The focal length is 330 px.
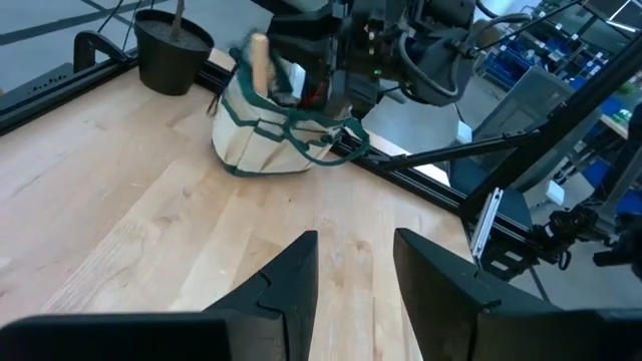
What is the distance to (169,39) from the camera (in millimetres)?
512

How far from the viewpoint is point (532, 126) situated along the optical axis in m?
0.607

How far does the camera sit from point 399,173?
702mm

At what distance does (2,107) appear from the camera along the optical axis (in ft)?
1.184

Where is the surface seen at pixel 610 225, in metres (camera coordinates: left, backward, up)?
(-0.619, -0.694, -0.089)

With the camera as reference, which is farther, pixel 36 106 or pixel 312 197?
pixel 312 197

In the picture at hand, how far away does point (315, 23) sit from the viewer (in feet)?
1.249

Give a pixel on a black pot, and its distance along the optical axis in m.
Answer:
(173,45), 0.479 m

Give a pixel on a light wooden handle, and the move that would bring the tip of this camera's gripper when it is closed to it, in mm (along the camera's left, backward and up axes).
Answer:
(260, 58), offset (85, -272, 167)

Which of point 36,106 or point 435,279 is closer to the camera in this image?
point 435,279

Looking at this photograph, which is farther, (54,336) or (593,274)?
(593,274)

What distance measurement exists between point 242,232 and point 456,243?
0.443 metres

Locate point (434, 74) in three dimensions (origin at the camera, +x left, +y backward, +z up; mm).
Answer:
(-116, -337, 114)

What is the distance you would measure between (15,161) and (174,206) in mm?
164

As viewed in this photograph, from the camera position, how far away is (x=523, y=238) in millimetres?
776

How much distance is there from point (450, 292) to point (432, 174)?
0.788 meters

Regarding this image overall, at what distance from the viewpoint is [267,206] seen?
0.478 m

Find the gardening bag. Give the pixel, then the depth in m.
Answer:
(267, 126), 0.421 m

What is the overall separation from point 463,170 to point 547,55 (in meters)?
4.302

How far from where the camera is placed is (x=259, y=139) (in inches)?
17.16
